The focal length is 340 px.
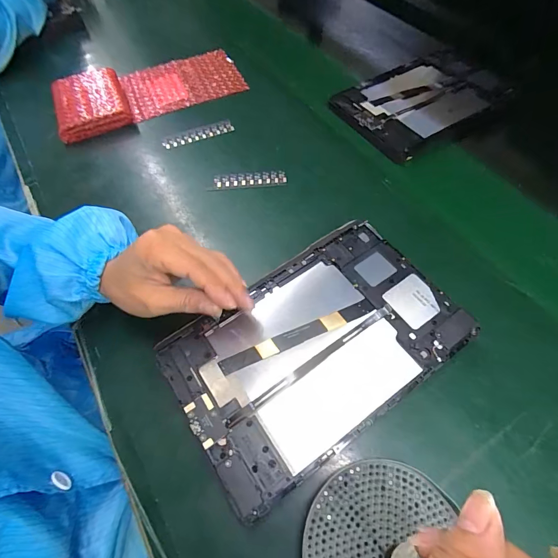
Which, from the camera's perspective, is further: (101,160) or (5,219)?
(101,160)

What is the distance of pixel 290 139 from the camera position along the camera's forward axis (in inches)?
18.26

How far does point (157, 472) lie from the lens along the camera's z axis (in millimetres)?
275

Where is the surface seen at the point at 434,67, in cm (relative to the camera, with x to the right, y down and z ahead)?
(23.6, -32.0, 51.7)

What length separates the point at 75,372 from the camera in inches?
17.83

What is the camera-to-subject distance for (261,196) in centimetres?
41.3

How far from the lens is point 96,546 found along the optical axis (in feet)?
1.07

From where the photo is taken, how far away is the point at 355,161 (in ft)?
1.44

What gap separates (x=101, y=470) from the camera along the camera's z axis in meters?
0.35

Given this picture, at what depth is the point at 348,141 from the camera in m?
0.46

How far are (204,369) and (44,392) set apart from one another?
5.54 inches

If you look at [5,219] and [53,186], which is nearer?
[5,219]

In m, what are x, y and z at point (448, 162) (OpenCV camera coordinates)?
(0.214, -0.147, 0.431)

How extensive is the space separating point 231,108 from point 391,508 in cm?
51.0

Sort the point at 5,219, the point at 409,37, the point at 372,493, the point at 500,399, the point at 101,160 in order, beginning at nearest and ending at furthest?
the point at 372,493 → the point at 500,399 → the point at 5,219 → the point at 101,160 → the point at 409,37

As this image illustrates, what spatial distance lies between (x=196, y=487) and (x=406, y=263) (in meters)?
0.27

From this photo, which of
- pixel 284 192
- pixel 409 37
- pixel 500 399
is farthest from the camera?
pixel 409 37

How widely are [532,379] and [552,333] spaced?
0.173 feet

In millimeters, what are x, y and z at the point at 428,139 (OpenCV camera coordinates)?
(192, -178, 439)

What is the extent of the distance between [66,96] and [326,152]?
38.1cm

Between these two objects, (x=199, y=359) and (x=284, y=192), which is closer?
(x=199, y=359)

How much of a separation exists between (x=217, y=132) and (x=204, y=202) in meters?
0.12

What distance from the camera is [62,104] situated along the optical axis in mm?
485
